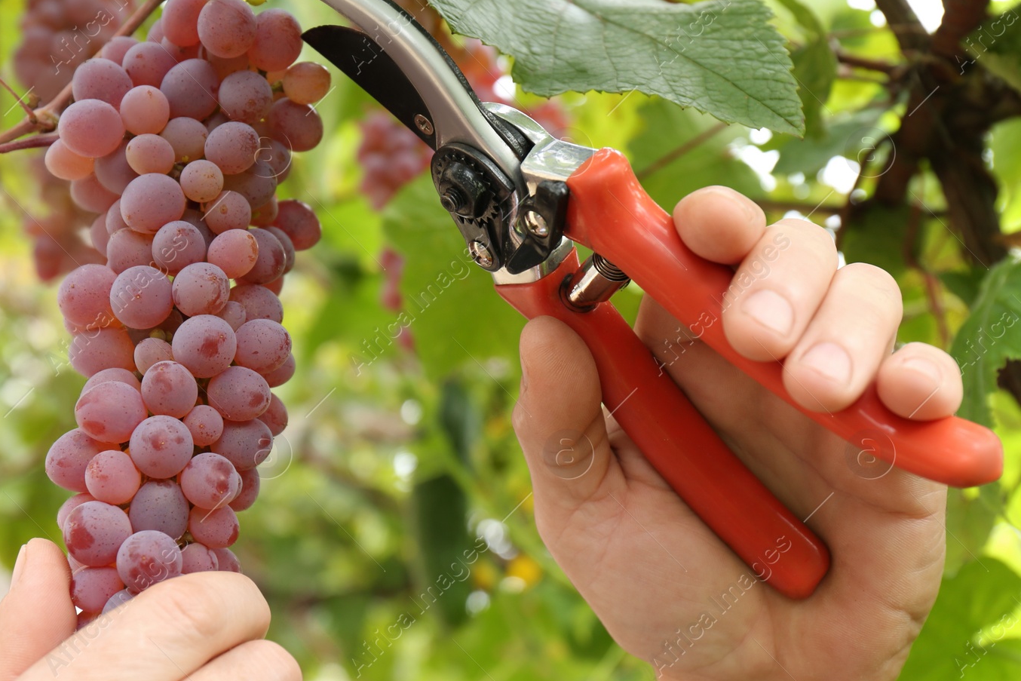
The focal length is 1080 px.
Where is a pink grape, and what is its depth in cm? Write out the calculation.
Position in the image: (110, 412)
Edges: (75, 419), (144, 404)
Span in the image = √((144 - 75)² + (419 - 404)²) = 71 px
True span ≈ 1.6 cm
Depth = focal length · true span / span in the image = 1080 · 1.6 / 71 = 24.3 cm
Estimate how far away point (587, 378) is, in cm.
30.4
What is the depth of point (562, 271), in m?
0.295
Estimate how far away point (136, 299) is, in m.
0.255
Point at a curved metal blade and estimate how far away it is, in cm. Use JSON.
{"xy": [411, 72], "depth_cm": 27.4}
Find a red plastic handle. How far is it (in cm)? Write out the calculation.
Position in the image: (700, 311)
Edges: (570, 188), (986, 482)
Span in the image = √((986 - 570)² + (482 - 188)²) = 509 px
True span ≈ 11.8 cm
Depth = focal length · true span / span in the image = 1080 · 11.8 / 509 = 25.0 cm
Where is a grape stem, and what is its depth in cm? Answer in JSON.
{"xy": [63, 96], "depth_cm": 28.3}
